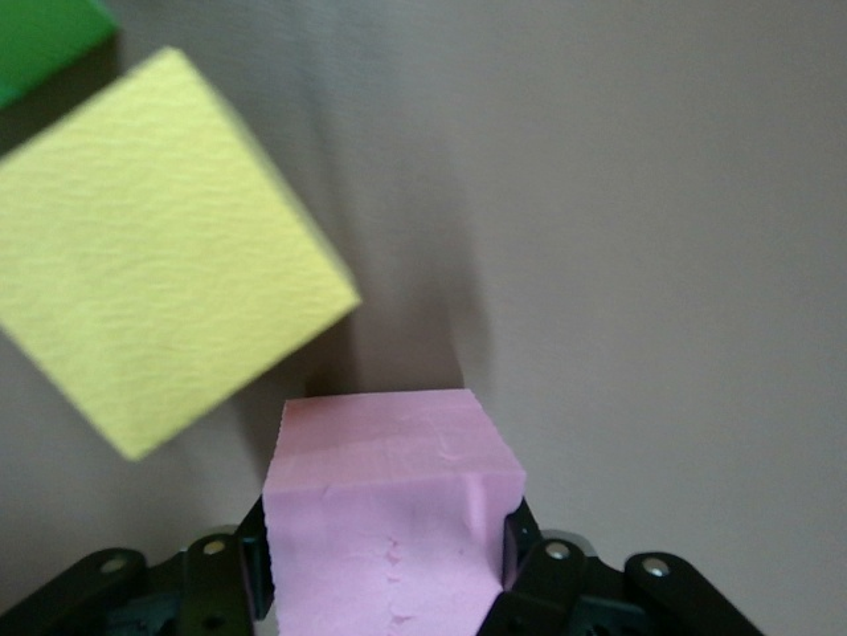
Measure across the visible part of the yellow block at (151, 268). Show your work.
Actual size ≈ 6.0 cm
Edge pixels: (51, 127), (238, 389)
Size in the image = √((238 − 51)² + (389 − 127)²) = 322 px
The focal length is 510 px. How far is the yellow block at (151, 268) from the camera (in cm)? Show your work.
Depth = focal length × actual size / size in the image = 510 × 6.0 / 322 = 9.5 cm
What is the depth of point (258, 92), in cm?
15.4
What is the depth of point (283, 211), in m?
0.10
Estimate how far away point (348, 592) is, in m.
0.12
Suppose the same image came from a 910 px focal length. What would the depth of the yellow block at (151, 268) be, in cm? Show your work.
Depth = focal length × actual size / size in the image = 910 × 6.0 / 322 = 17.0 cm
